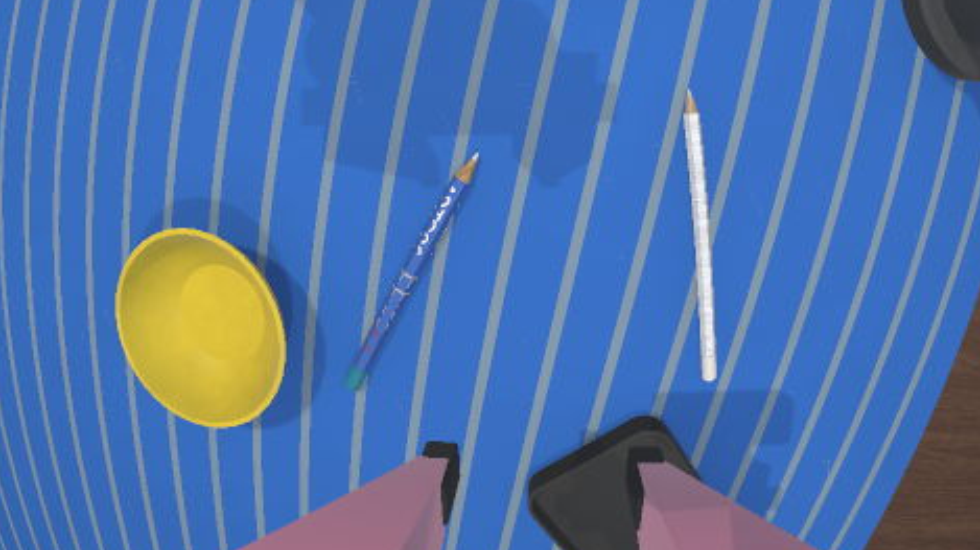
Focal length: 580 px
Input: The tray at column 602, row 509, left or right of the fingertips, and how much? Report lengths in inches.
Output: right by 1.3 inches
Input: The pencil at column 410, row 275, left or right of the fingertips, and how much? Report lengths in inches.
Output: left by 2.6 inches
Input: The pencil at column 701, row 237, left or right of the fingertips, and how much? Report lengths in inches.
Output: right by 2.9 inches
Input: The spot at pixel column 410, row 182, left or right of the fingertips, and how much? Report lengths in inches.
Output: left by 2.6 inches
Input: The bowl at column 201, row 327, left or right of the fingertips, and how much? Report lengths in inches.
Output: left by 7.7 inches
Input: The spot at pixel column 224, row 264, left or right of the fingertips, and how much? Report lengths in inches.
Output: left by 6.8 inches
